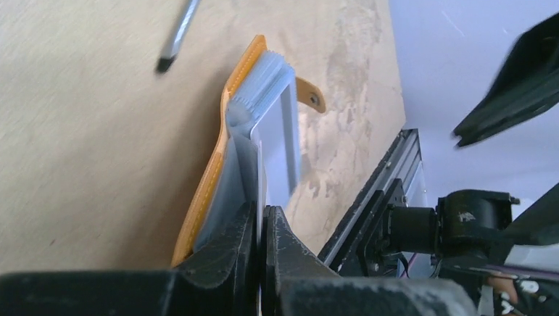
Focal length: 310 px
What depth does the camera see the surface at (180,61) at?
0.178 m.
How far into the scene is the surface at (475,229), counting from the camera?
0.347 m.
Where along the depth axis is the surface at (101,235), counting from the camera?
0.138 m.
the camera and the surface at (45,221) more than 0.21 m apart?
No.
Report the point-to-point distance between the surface at (475,229) and the surface at (173,109).
0.346 m.
Checking: how far is the surface at (65,166) from my camera right now?
0.128 m.
If you measured from the camera, would the surface at (339,125) or the surface at (173,109) be closer?
The surface at (173,109).
